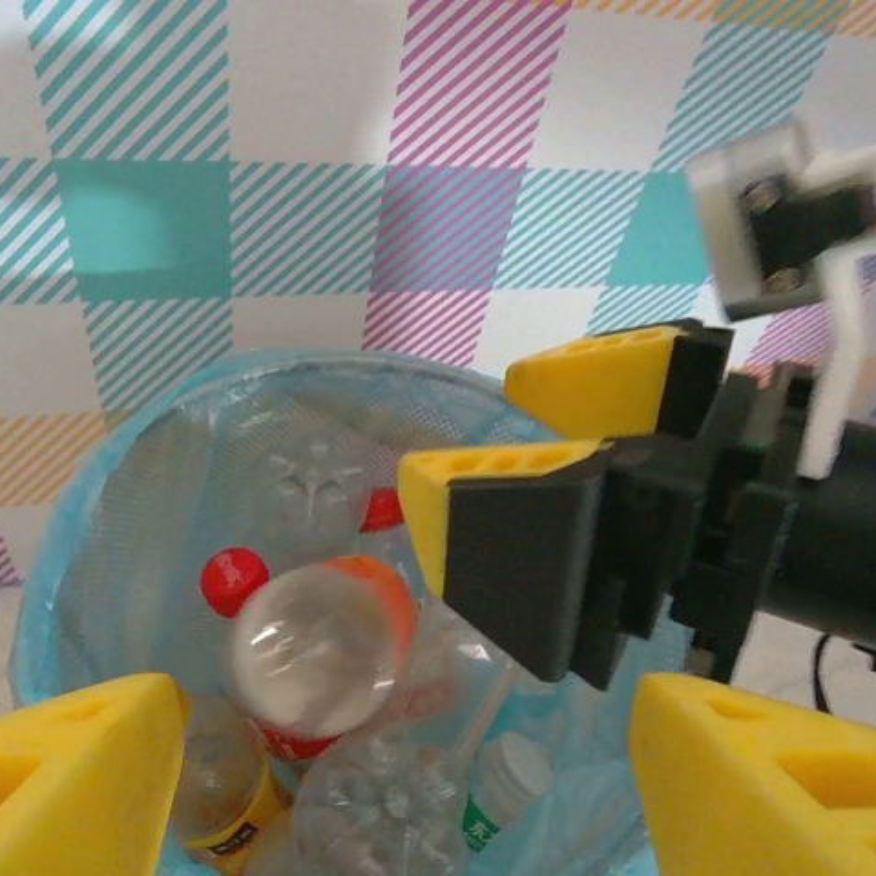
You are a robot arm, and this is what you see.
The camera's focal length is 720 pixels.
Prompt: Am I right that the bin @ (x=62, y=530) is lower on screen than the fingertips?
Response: No.

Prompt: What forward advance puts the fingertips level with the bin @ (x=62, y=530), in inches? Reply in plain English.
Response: Ignoring sideways offset, the bin @ (x=62, y=530) is ahead of the fingertips along the gripper's axis by 6.4 in.

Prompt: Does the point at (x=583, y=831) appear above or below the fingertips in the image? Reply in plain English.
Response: The point at (x=583, y=831) appears below the fingertips in the image.

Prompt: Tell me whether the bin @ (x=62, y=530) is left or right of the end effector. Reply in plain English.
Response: To grasp the bin @ (x=62, y=530), the jaws have to slide left.

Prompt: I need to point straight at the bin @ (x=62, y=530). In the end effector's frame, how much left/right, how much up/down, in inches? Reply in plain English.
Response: The sideways and vertical offset from the gripper's axis to the bin @ (x=62, y=530) is 5.1 in to the left and 3.1 in down.

